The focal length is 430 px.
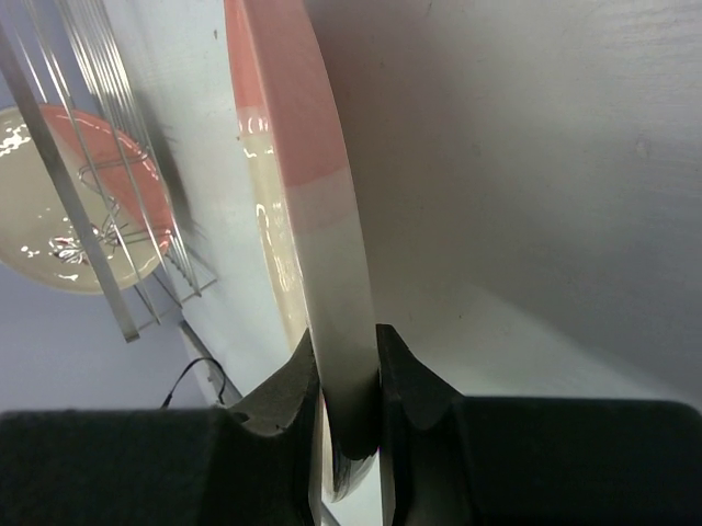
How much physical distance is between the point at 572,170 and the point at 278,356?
0.353 metres

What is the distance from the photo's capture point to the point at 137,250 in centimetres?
49.1

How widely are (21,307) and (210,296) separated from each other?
448mm

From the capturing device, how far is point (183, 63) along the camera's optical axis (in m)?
0.327

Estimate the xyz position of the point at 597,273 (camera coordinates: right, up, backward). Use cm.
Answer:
(6.7, -0.2, -12.0)

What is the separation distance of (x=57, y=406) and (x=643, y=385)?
1043 millimetres

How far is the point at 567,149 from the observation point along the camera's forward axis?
113 mm

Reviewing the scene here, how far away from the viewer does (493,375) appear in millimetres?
173

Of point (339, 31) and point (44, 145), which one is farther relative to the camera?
point (44, 145)

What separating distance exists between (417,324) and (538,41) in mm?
128

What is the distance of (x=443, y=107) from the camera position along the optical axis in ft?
0.466

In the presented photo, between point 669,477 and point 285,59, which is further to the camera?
point 285,59

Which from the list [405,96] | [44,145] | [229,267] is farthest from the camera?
[229,267]

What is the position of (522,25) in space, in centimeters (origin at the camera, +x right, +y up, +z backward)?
(4.3, 6.3, -11.1)

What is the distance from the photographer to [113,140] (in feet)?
1.425

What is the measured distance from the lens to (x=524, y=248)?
0.137 metres

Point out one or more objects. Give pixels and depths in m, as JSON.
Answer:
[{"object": "pink-and-cream plate", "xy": [329, 219], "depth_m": 0.091}]

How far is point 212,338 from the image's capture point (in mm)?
699
